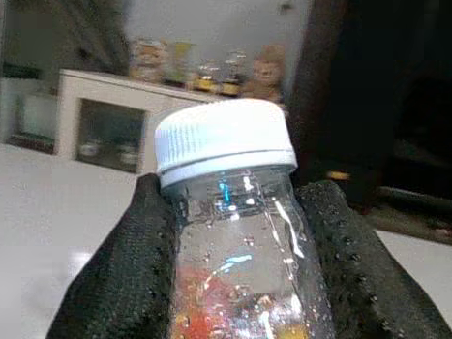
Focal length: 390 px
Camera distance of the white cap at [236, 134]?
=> 83 mm
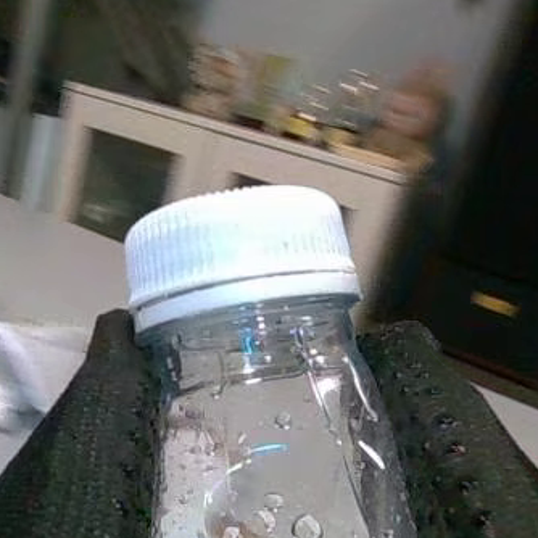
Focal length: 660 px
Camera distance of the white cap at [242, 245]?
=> 81 mm
